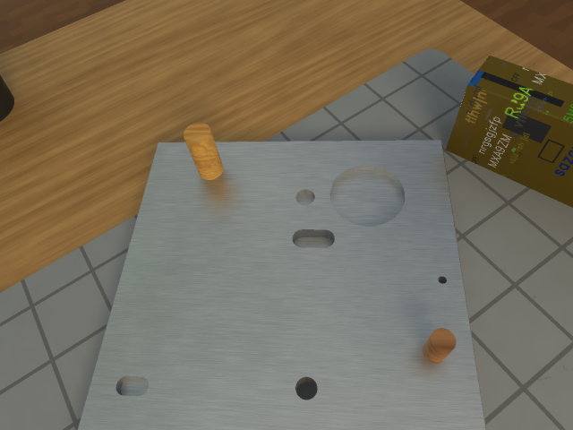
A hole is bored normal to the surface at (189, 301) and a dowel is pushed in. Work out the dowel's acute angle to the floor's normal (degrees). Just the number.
0
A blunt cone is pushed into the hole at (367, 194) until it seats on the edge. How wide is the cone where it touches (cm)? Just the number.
5.0
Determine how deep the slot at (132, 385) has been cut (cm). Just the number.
0.6
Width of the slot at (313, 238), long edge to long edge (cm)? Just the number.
1.3
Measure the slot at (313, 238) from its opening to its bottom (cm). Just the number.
1.0
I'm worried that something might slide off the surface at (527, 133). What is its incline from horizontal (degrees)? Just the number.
90
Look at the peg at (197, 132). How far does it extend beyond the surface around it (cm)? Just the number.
3.9
